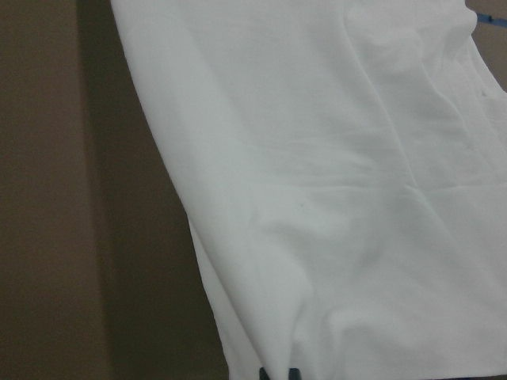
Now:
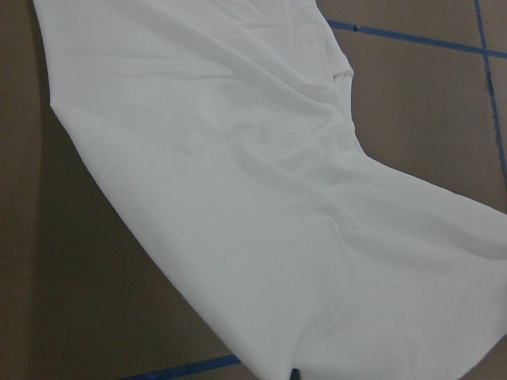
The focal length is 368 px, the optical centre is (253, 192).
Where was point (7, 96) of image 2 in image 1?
[34, 109]
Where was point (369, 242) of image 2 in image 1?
out of view
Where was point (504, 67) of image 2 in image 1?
out of view
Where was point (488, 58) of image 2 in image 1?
out of view
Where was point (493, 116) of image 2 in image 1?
out of view
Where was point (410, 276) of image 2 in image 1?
out of view
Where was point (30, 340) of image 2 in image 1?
out of view
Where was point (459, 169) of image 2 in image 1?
out of view
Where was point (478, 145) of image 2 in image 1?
out of view
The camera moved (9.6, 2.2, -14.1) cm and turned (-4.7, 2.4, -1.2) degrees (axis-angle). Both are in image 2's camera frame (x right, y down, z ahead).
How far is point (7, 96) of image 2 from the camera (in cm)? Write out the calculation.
Match in image 1: (34, 109)
Lens distortion: small
Without the rotation = (34, 109) rotated by (4.7, -2.4, 1.2) degrees = (9, 69)
Shift in y = 69 - 96 = -27 px
Pixels from centre = 69 - 192 = -123 px
Depth = (focal length * move down - pixels from centre * move ahead) / shift = (368 * 2.2 - (-123) * (-14.1)) / (-27) = (809.6 - 1734.3) / (-27) = -924.7 / (-27) = 34.2 cm
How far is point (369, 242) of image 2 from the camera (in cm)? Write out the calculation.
Match in image 1: out of view, so can't triangulate
Depth by eye: about 42.4 cm
